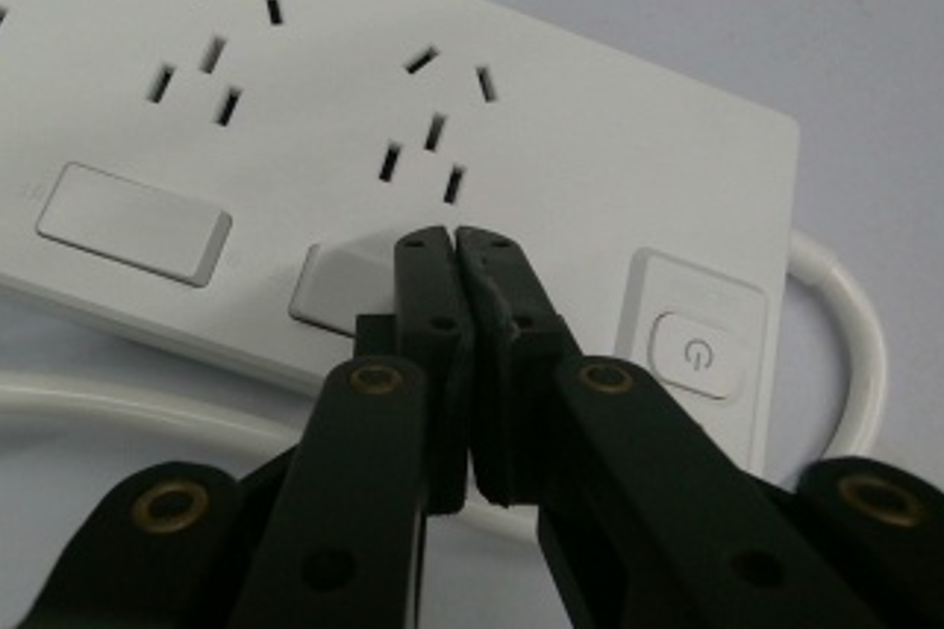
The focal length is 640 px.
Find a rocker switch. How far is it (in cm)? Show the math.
Position in the image: (345, 283)
Endpoints: (339, 332), (346, 244)
Size in pixels = sqrt((346 - 339)^2 + (332 - 244)^2) = 88 px
Physical size: about 1.6 cm
Distance from the camera = focal length * physical size / size in pixels = 640 * 1.6 / 88 = 11.6 cm
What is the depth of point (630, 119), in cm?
13.0
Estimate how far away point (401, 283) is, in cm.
8.7
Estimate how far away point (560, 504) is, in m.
0.072
